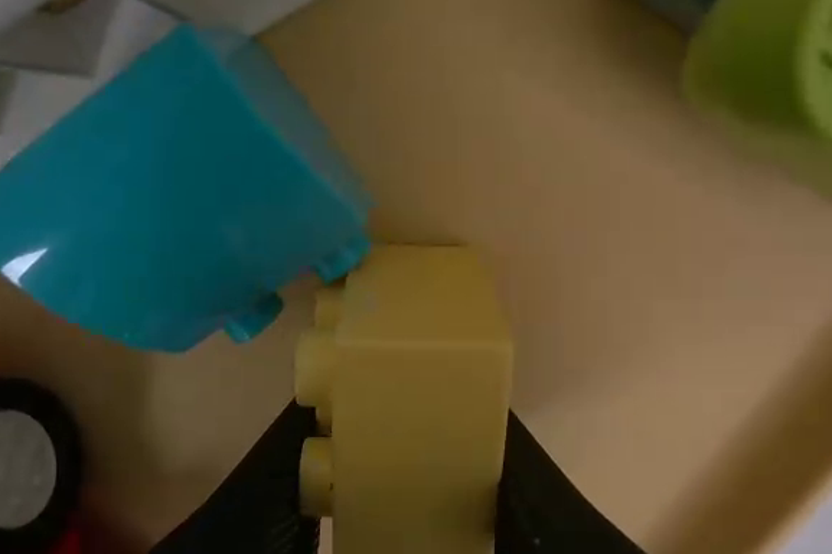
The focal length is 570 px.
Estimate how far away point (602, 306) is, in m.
0.093
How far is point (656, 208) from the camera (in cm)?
8.9
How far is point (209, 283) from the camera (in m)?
0.062
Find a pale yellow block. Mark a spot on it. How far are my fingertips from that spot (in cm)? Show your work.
Where the fingertips would meet: at (394, 417), depth ≈ 9.5 cm
Pale yellow block: at (423, 338), depth ≈ 6.0 cm
Ahead = object depth - fingertip depth = 6.0 - 9.5 = -3.5 cm
Right of the fingertips ≈ 0.3 cm
Down from the fingertips ≈ -2.1 cm
Distance = √(ahead² + right² + down²) = √((-3.5)² + 0.3² + (-2.1)²) = 4.1 cm
